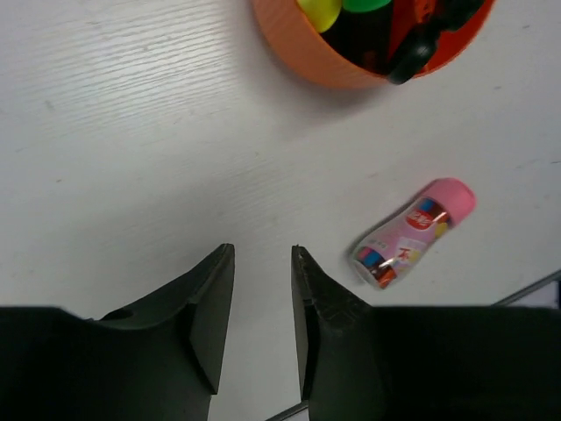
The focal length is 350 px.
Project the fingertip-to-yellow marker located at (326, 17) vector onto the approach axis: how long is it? Estimated 12.3 centimetres.
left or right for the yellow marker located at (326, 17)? Easy: right.
